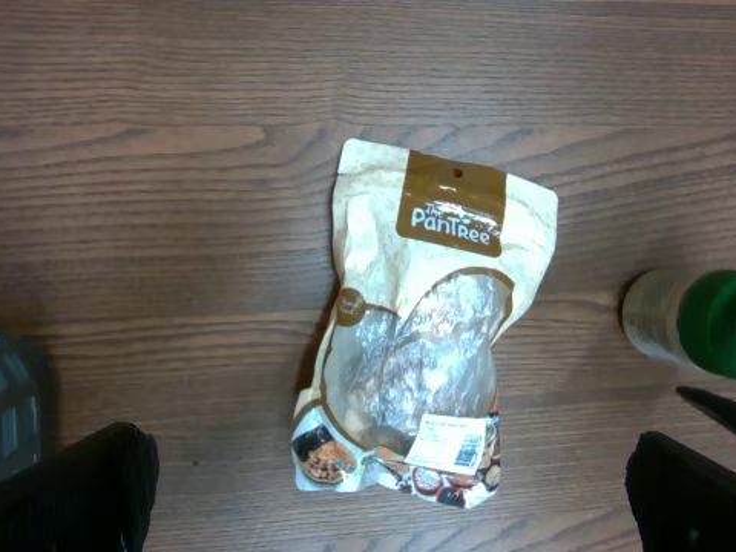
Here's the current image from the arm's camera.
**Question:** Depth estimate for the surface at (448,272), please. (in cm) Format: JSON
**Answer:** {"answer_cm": 30.6}

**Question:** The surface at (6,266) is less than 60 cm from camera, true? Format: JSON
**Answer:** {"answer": true}

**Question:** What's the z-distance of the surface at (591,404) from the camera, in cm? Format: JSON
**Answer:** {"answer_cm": 36.1}

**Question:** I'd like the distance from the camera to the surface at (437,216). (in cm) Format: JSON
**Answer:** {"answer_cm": 31.1}

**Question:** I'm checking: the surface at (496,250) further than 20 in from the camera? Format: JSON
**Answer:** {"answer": false}

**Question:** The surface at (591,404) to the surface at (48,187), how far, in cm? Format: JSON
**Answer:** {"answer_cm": 39.7}

